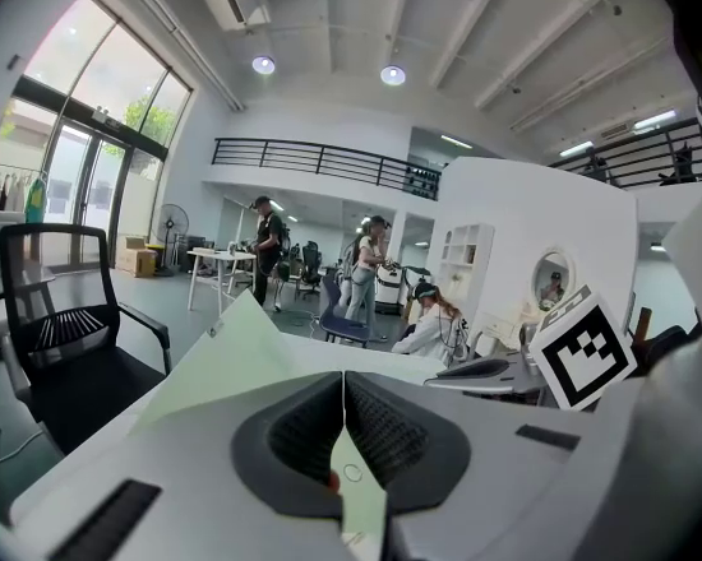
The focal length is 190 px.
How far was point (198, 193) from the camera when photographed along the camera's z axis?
4.372 m

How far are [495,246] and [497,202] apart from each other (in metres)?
0.812

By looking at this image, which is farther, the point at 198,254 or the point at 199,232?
the point at 199,232

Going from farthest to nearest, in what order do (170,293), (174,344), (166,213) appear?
(166,213), (170,293), (174,344)

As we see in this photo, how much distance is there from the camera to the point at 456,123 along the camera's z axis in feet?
15.182

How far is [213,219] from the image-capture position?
17.736 ft

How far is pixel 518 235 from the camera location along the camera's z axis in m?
2.301

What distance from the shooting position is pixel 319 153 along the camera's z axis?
4710 millimetres

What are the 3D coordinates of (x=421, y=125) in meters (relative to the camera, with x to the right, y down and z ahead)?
(2.174, -4.622, 4.697)

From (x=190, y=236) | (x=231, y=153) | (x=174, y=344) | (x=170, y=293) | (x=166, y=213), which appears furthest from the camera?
(x=231, y=153)

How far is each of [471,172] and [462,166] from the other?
52.2 centimetres

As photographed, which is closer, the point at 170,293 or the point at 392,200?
the point at 170,293

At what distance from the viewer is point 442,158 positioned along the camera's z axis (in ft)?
19.838

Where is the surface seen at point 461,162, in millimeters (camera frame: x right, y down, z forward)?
(2713, -2845, 3933)

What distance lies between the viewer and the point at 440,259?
400.0 centimetres

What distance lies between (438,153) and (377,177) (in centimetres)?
300.6

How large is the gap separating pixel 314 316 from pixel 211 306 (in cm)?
166.8

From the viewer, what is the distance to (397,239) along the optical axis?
5235 mm

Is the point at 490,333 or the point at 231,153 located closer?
the point at 490,333

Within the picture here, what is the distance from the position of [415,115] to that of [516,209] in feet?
14.946

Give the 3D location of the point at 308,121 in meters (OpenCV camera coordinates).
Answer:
(-1.188, -4.589, 4.542)

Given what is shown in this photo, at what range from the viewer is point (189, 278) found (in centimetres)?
355.0

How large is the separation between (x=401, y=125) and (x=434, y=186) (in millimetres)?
2114
